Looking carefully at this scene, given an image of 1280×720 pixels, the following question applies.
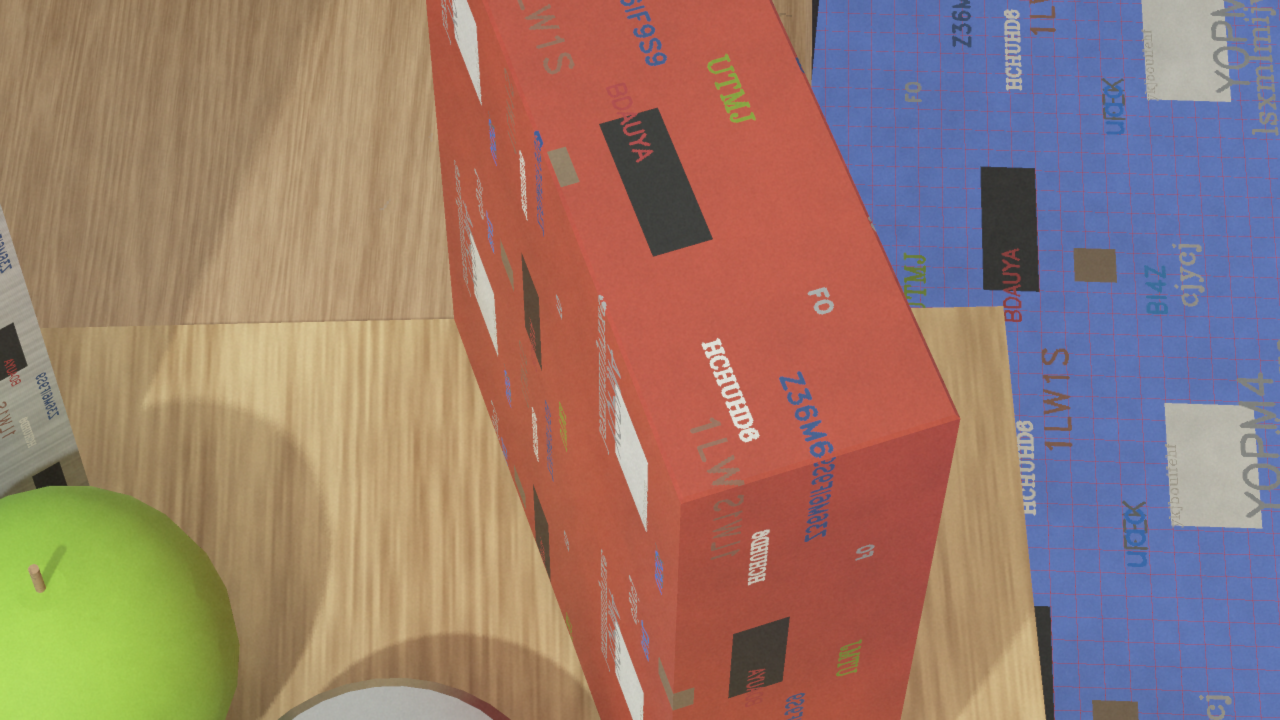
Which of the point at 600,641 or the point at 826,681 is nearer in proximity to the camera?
the point at 826,681

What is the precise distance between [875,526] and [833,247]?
0.189 feet

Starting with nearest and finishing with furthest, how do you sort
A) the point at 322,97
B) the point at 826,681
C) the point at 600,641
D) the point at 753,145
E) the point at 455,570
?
the point at 753,145, the point at 826,681, the point at 600,641, the point at 455,570, the point at 322,97

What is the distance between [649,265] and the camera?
616 millimetres

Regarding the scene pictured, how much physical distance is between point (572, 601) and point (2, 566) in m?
0.143

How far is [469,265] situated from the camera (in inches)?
31.20

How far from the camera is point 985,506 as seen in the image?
0.831 metres

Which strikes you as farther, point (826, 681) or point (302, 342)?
point (302, 342)

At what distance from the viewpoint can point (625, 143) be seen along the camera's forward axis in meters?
0.630

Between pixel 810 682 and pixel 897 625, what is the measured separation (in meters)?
0.025

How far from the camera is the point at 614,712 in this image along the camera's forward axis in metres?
0.769

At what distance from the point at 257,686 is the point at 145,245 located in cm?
14.0

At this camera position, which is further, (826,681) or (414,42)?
(414,42)

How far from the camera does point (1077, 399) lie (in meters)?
1.608

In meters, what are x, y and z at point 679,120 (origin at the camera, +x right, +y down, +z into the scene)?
(0.008, -0.049, 0.633)

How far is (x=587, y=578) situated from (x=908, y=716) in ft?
0.346

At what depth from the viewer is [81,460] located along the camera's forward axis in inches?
31.75

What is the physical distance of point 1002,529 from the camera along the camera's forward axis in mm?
828

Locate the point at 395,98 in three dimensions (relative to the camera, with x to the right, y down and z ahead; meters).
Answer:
(-0.070, -0.075, 0.897)

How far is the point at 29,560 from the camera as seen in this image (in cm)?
73.6

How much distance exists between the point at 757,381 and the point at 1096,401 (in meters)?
1.027

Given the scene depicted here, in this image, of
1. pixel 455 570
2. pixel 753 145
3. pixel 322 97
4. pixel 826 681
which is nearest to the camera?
pixel 753 145

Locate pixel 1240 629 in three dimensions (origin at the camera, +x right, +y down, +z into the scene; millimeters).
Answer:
(297, 133, 1544)
